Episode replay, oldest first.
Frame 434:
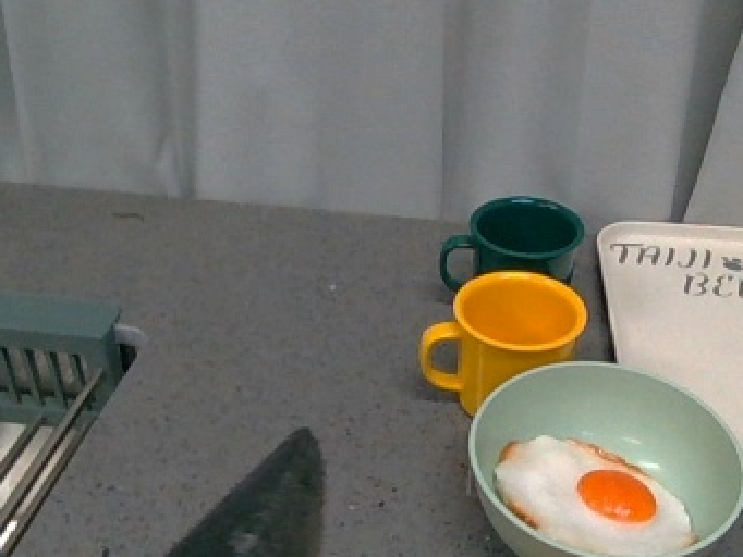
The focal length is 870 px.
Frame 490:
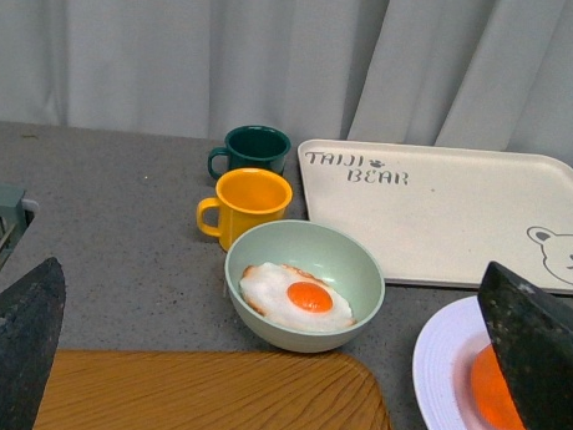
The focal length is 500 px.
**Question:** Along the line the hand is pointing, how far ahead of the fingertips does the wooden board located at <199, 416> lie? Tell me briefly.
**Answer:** Approx. 14.7 centimeters.

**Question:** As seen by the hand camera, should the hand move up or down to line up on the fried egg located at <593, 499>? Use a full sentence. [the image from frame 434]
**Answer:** It has to go down to point at the fried egg located at <593, 499>.

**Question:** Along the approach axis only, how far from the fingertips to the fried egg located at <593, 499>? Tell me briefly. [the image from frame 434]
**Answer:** 24.8 centimeters or so.

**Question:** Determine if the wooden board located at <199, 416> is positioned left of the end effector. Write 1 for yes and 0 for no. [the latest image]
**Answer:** 1

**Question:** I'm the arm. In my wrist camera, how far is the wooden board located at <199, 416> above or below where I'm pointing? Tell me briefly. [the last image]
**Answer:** Looks like 25.5 centimeters down.

